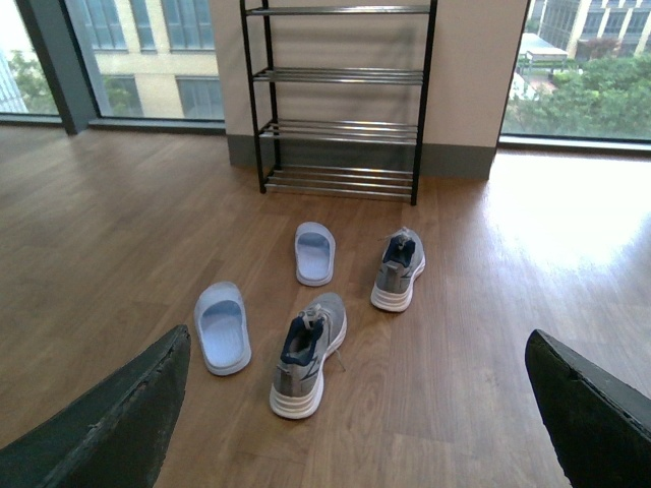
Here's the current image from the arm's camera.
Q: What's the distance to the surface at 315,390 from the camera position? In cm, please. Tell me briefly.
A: Depth: 66.6 centimetres.
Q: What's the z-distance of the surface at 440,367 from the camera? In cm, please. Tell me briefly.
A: Roughly 75.8 centimetres from the viewpoint.
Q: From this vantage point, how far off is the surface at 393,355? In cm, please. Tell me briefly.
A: Roughly 78.5 centimetres from the viewpoint.
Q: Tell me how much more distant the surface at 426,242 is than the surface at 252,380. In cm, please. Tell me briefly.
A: Around 38.9 centimetres deeper.
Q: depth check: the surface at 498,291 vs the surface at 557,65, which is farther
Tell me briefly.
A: The surface at 557,65 sits farther back.
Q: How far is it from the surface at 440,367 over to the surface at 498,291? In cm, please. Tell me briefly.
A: My estimate is 29.5 centimetres.
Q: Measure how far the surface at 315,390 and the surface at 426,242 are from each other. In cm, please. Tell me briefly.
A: I'd say 60.6 centimetres.
